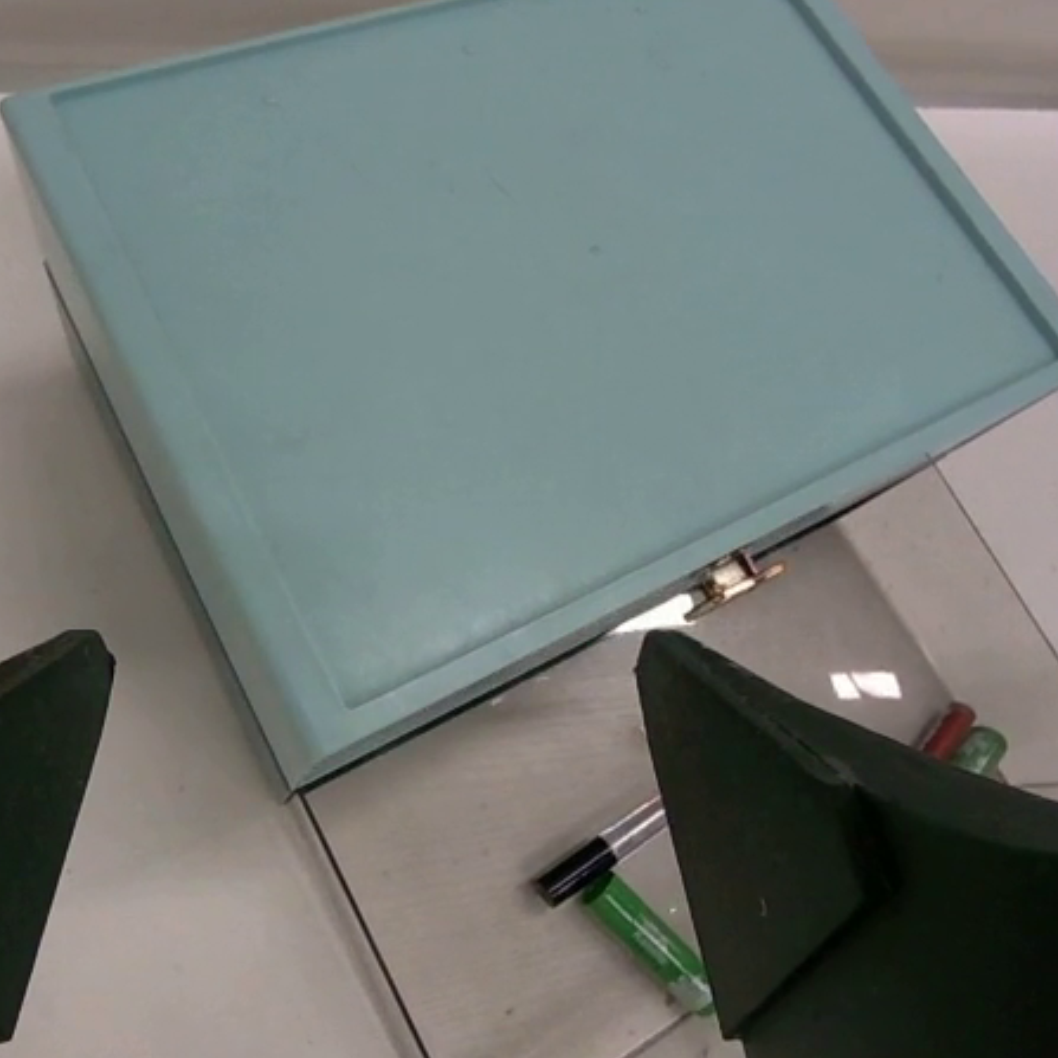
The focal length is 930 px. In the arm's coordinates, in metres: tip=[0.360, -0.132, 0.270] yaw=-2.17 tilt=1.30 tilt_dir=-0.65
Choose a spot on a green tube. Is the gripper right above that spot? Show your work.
Green tube: at (623, 914)
Where the gripper would land: (331, 763)
Gap right in the picture ≈ 0.135 m
Gap up in the picture ≈ -0.033 m
Picture right, in the arm's axes = (cos(yaw), sin(yaw)) = (cos(-2.17), sin(-2.17)) = (-0.564, -0.826)
Picture up, in the arm's axes = (-sin(yaw), cos(yaw)) = (0.826, -0.564)
Move = gap right * picture right + gap up * picture up = 0.135 * (-0.564, -0.826) + (-0.033) * (0.826, -0.564) = (-0.103, -0.093) m
New position = tip + move = (0.360, -0.132) + (-0.103, -0.093) = (0.257, -0.225) m
Length of the move = sqrt((-0.103)^2 + (-0.093)^2) = 0.139 m
Lined up (within 0.02 m)? 0.139 >= 0.02, so no
